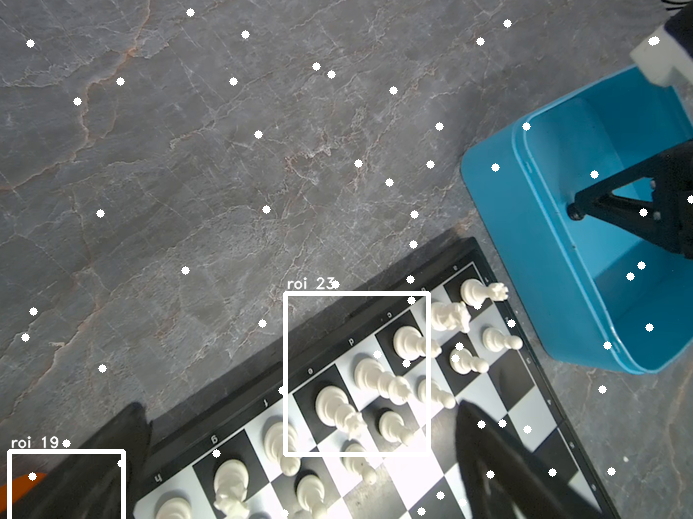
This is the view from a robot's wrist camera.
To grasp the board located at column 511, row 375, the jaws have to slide right.
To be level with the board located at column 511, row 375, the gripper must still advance 104 mm.
